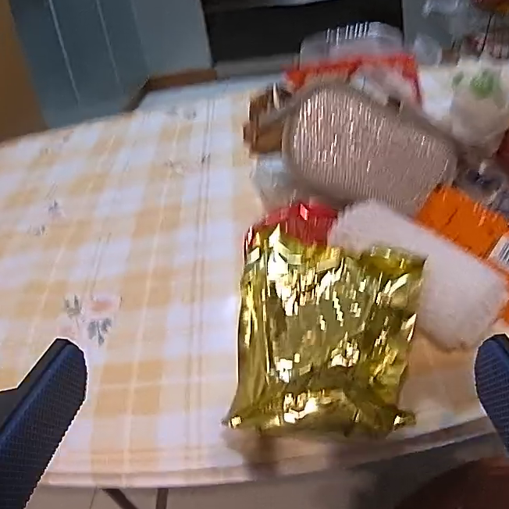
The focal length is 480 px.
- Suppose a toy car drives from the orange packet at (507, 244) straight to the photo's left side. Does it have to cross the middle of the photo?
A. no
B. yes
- B
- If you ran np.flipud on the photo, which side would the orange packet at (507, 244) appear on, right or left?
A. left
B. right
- B
